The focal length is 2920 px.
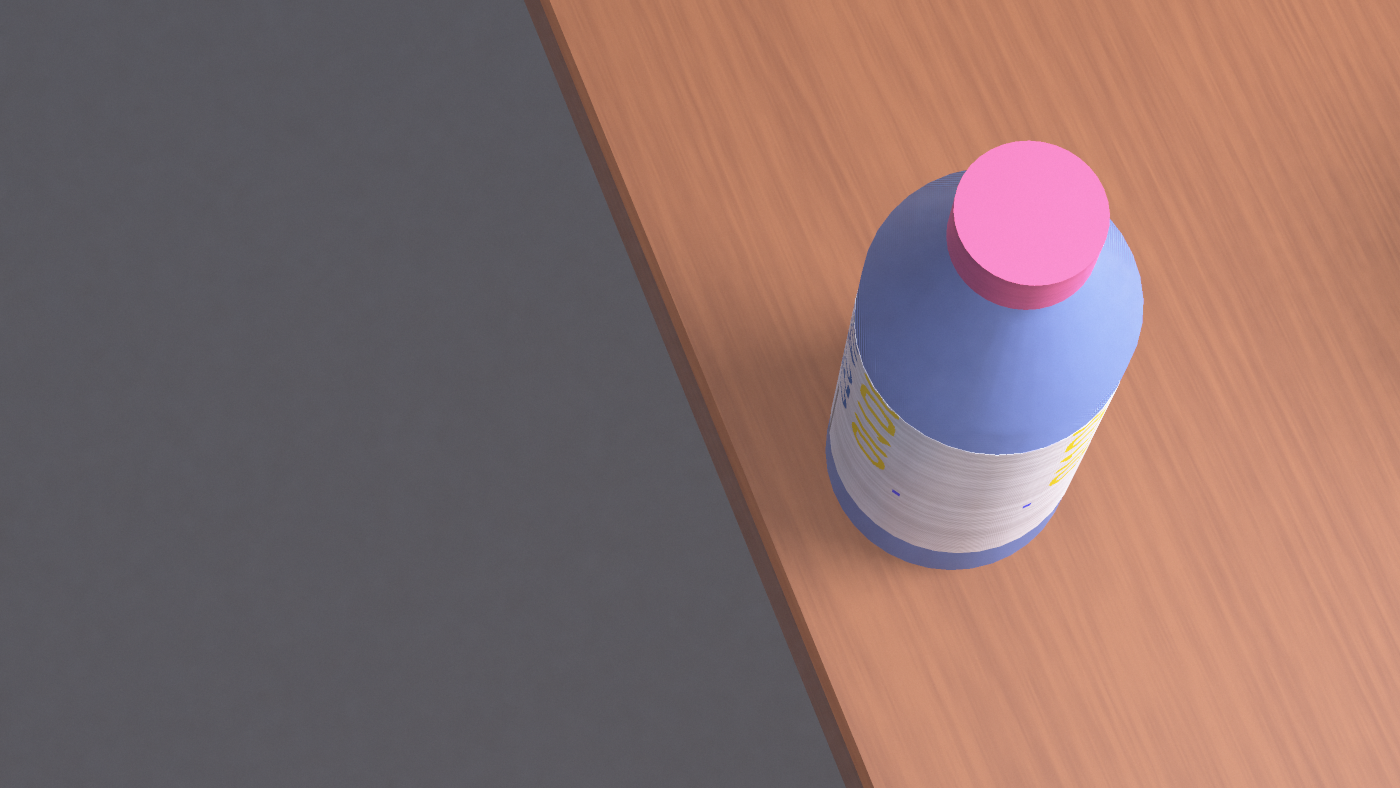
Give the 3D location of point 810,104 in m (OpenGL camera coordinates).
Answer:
(0.028, 0.072, -0.728)

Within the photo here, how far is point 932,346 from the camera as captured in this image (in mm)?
583

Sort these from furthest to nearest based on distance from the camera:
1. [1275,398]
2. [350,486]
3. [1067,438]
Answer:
[350,486] > [1275,398] > [1067,438]

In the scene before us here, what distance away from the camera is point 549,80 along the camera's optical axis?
158.4 cm

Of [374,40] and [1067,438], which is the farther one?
[374,40]

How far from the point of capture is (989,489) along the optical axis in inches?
24.74

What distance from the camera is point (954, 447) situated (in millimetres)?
605

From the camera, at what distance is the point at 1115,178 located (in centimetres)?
72.4

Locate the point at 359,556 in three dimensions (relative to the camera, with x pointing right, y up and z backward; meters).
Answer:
(-0.174, -0.083, -1.494)

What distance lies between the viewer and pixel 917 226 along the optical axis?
58.9 centimetres

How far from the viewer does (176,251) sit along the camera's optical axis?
5.069 feet

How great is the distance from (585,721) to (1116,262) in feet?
2.99

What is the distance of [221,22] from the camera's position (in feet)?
5.21

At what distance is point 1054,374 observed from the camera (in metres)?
0.58

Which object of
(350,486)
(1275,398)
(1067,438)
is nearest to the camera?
(1067,438)

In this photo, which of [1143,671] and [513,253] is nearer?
[1143,671]

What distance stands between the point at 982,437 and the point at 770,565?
0.11 meters

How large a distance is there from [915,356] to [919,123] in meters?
0.15

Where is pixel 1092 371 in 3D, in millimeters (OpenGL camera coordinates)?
(79, 5, -588)

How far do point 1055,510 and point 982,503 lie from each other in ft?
0.19

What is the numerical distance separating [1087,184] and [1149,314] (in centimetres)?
15.8

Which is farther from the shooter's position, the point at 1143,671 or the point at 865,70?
the point at 865,70

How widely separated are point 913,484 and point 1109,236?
0.08 meters
